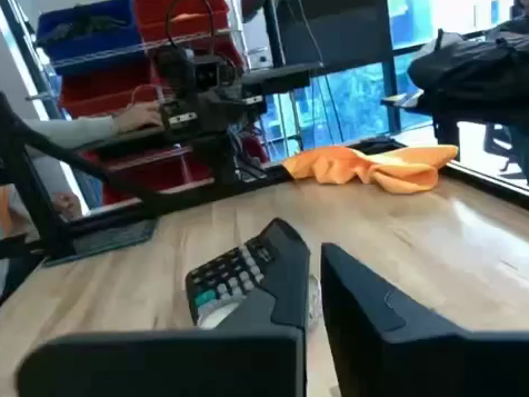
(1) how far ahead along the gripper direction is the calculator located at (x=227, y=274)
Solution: 27 cm
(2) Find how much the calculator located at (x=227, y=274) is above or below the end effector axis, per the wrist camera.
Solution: down 18 cm
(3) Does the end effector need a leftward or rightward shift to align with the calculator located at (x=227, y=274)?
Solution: left
